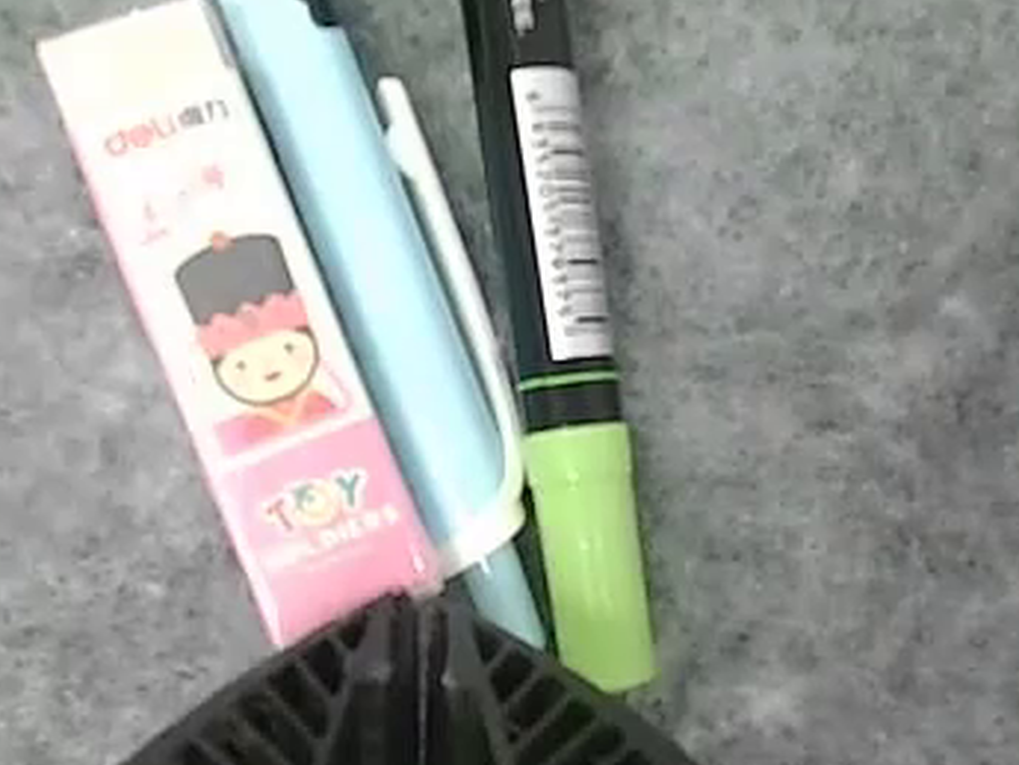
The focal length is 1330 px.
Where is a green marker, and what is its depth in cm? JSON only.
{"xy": [541, 240], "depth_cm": 12.8}
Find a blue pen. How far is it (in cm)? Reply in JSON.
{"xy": [326, 137], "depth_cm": 12.8}
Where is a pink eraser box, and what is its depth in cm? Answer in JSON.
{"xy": [234, 350], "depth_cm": 12.0}
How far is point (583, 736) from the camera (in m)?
0.105
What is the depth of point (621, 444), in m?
0.129
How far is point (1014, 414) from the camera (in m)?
0.143
